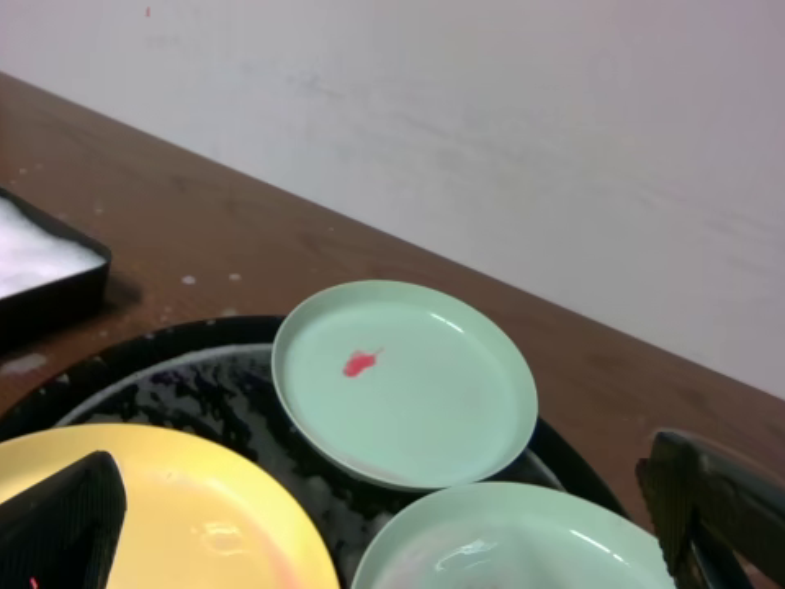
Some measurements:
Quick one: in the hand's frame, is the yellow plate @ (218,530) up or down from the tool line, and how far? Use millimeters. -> Down by 148 millimeters.
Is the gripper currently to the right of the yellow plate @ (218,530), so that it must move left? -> Yes.
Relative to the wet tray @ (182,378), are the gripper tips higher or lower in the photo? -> Lower.
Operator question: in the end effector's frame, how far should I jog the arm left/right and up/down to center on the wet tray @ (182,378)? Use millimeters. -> Left by 128 millimeters, down by 132 millimeters.
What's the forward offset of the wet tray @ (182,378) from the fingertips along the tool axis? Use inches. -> 9.1 inches.
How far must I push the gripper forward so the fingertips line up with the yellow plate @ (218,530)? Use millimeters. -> 119 millimeters.
